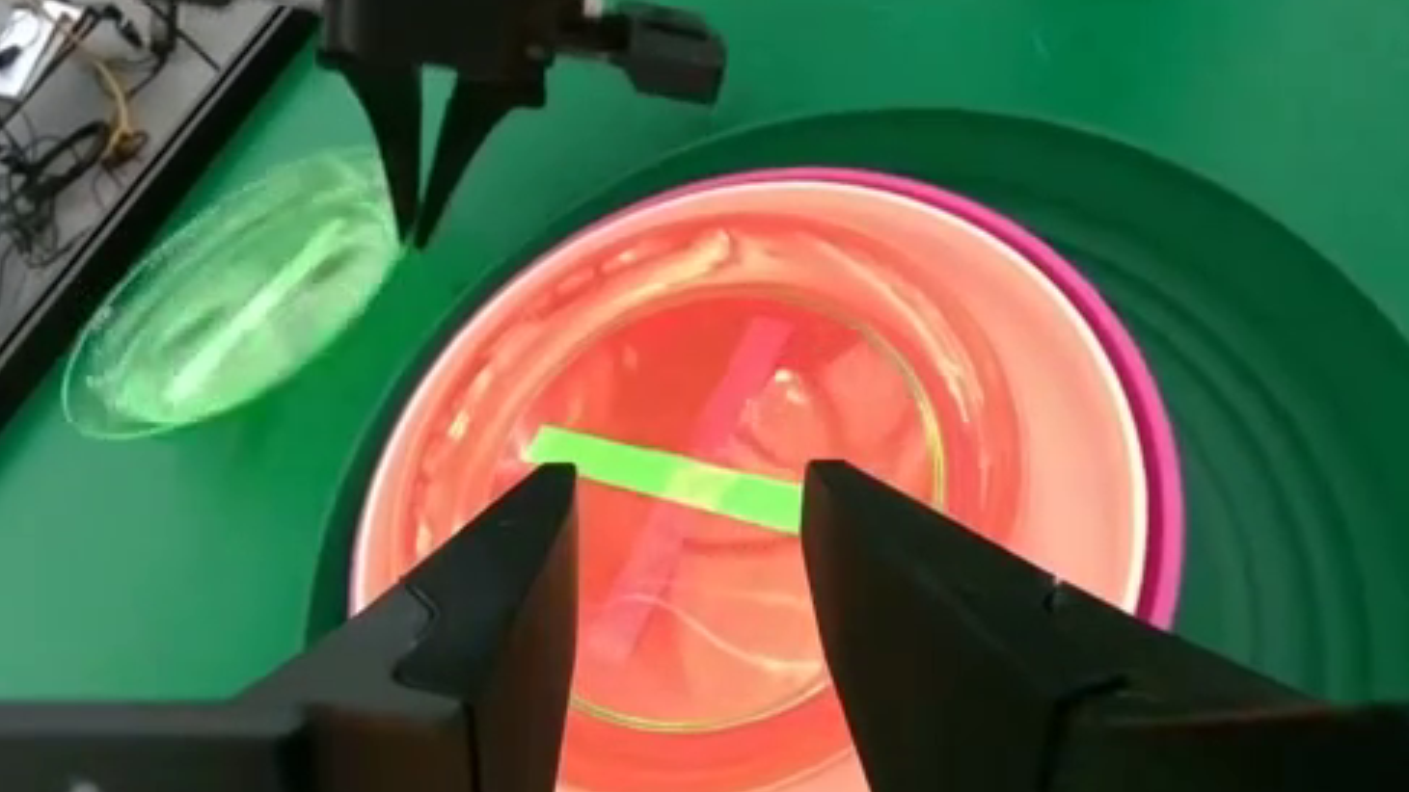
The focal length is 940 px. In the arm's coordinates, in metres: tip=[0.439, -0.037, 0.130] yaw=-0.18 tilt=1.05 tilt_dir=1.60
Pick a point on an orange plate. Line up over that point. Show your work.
Orange plate: at (1080, 463)
Spot straight below the gripper: (816, 742)
Error right in the picture ≈ 0.060 m
Error up in the picture ≈ 0.044 m
Picture right, in the arm's axes = (cos(yaw), sin(yaw)) = (cos(-0.18), sin(-0.18)) = (0.984, -0.179)
Picture up, in the arm's axes = (-sin(yaw), cos(yaw)) = (0.179, 0.984)
Move = error right * picture right + error up * picture up = 0.060 * (0.984, -0.179) + 0.044 * (0.179, 0.984) = (0.067, 0.033) m
Target = tip + move = (0.439, -0.037) + (0.067, 0.033) = (0.506, -0.004) m
Distance to move = sqrt(0.067^2 + 0.033^2) = 0.075 m
Lined up before the move (within 0.02 m)? 0.075 >= 0.02, so no
